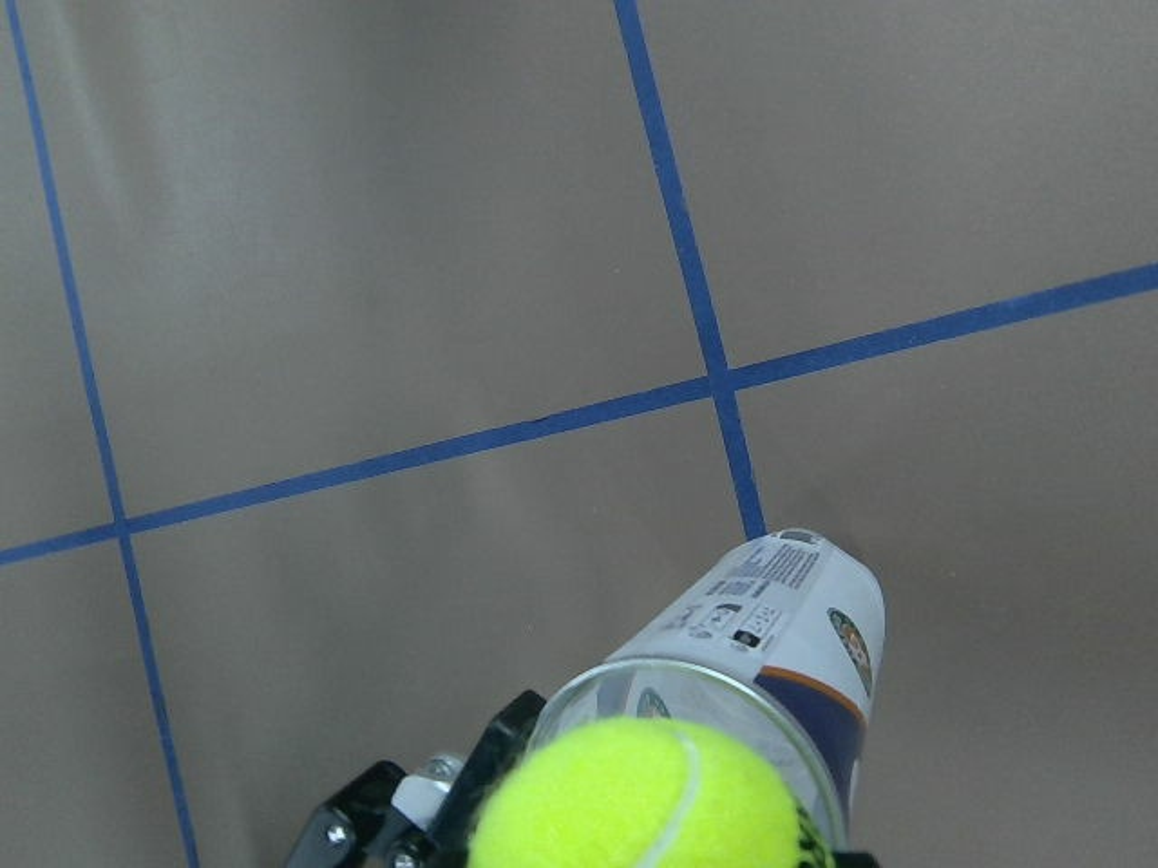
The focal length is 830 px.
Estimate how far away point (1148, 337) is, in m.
0.326
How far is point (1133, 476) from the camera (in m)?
0.331
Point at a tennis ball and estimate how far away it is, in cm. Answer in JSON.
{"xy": [625, 794], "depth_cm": 12.9}
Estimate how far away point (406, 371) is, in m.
0.454
